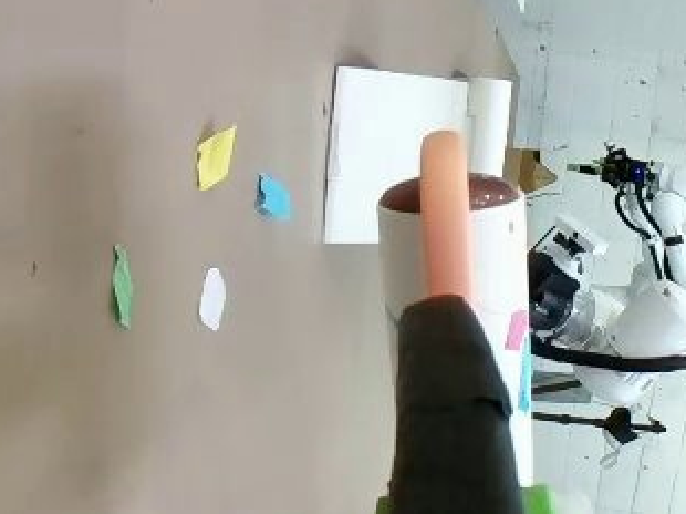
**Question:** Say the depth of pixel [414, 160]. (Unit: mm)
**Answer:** Estimated at 479 mm.

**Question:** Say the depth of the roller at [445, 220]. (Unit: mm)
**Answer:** Estimated at 180 mm.

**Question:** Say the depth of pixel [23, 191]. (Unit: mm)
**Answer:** Estimated at 200 mm.

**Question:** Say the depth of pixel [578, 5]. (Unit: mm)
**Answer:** Estimated at 3970 mm.

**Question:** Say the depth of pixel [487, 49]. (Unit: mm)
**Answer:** Estimated at 1177 mm.

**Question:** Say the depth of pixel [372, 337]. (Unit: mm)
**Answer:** Estimated at 635 mm.

